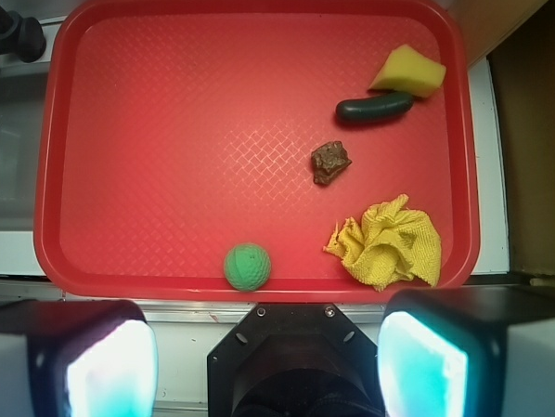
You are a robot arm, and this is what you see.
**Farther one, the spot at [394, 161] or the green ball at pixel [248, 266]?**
The farther one is the spot at [394, 161].

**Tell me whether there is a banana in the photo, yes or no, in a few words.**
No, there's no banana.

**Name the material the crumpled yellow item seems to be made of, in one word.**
Fabric

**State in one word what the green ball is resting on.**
Tray

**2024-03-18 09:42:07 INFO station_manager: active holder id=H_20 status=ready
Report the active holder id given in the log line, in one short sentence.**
The active holder id is H_20.

